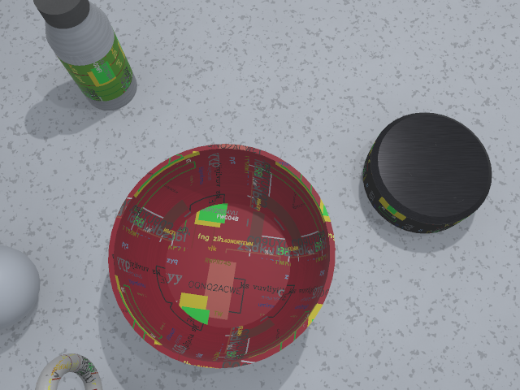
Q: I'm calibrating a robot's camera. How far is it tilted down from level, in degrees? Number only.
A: 72
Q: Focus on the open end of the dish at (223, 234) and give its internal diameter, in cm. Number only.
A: 13.0
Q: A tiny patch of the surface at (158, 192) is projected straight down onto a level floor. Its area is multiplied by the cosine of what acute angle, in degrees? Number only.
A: 74
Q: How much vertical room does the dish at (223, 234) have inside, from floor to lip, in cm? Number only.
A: 5.3
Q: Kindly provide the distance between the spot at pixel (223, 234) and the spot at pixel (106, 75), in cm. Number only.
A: 14.3
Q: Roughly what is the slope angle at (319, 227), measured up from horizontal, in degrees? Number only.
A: 79
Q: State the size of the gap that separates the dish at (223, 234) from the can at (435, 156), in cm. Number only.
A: 5.1
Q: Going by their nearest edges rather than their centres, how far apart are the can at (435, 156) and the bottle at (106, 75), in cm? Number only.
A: 19.3
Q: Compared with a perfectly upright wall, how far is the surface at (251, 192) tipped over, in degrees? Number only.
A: 31
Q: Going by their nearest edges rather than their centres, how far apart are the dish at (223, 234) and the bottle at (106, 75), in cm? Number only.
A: 8.8
